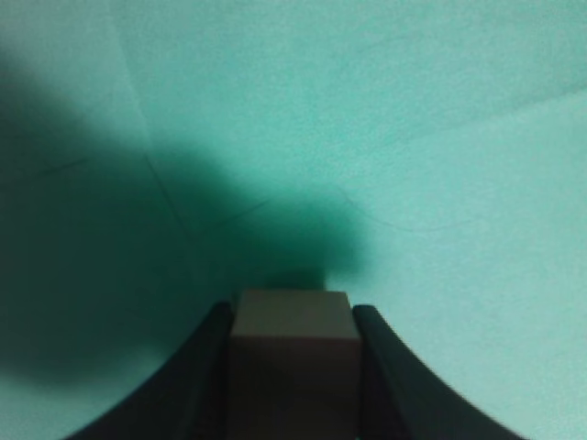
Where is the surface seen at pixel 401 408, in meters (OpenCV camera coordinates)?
(0.017, 0.034, 0.075)

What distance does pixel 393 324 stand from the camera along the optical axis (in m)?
0.141

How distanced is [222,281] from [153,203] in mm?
31

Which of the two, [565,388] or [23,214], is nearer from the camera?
[23,214]

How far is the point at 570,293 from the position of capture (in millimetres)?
146

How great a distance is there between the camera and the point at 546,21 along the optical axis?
13.9 cm

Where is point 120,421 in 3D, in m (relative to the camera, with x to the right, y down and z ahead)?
(-0.026, 0.033, 0.068)

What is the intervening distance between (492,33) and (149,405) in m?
0.134

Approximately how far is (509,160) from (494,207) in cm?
1.5

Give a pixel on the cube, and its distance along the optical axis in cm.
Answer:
(293, 358), 10.0 cm

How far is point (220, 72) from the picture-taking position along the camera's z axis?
0.130 metres

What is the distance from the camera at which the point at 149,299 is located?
133 millimetres

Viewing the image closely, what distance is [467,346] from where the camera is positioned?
0.144 metres

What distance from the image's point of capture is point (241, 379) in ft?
0.328

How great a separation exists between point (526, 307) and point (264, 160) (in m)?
0.096

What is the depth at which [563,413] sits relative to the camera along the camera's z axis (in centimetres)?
14.9

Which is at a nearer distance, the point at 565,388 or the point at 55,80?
the point at 55,80
